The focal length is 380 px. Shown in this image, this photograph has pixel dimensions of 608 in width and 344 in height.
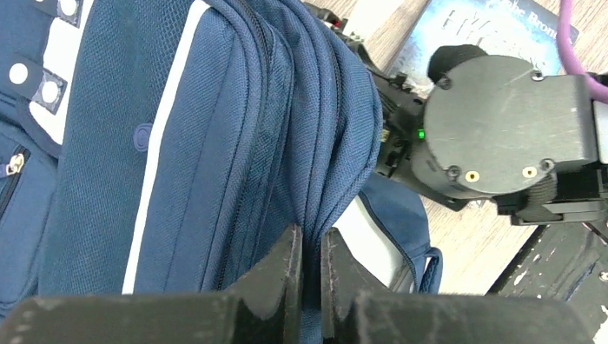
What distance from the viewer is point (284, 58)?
0.144 meters

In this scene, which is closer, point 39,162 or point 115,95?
point 115,95

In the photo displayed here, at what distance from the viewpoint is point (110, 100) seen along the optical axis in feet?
0.564

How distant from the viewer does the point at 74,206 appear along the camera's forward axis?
0.630 feet

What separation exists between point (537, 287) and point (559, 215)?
0.687 ft

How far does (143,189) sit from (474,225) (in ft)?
1.078

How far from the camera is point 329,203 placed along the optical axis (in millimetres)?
132

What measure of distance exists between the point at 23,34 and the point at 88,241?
0.523 ft

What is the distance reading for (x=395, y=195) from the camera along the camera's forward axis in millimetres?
346

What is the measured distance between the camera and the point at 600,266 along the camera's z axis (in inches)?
14.85

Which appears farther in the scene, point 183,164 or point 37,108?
point 37,108

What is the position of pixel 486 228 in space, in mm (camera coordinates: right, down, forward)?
(190, 58, 380)

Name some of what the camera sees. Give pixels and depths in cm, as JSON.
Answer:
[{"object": "large navy blue fabric backpack", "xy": [165, 150], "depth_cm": 15.8}]

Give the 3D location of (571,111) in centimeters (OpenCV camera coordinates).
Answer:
(10.8, -2.4, 14.7)

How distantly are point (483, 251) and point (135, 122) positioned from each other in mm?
350

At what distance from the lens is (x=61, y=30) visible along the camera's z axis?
23.3cm

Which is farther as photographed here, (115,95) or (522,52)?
(522,52)

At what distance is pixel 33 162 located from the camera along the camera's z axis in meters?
0.286
